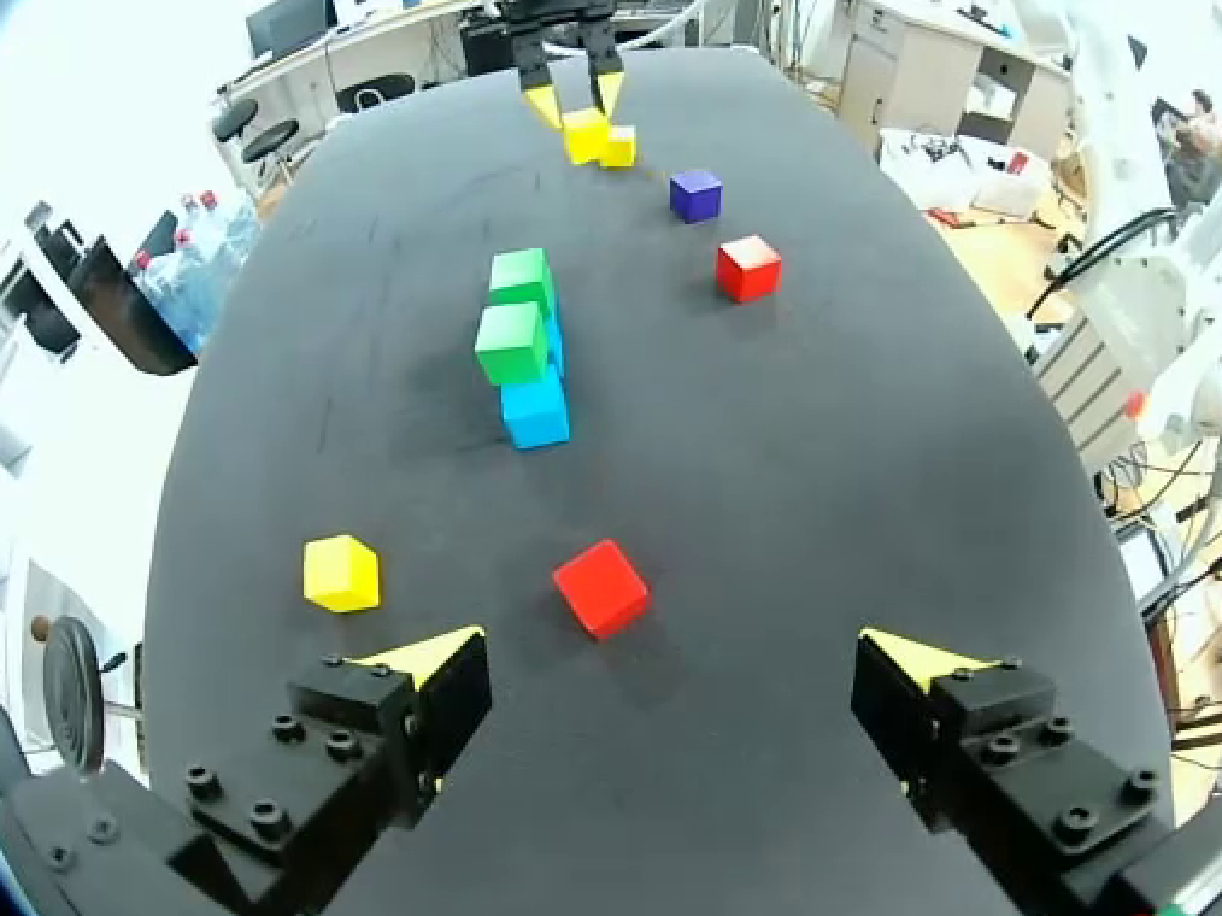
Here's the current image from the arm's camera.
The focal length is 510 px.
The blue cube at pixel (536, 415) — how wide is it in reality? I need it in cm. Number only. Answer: 3
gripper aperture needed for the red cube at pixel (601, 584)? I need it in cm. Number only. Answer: 3
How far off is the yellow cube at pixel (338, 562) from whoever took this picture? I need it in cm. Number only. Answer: 20
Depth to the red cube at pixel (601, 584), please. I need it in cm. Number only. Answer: 21
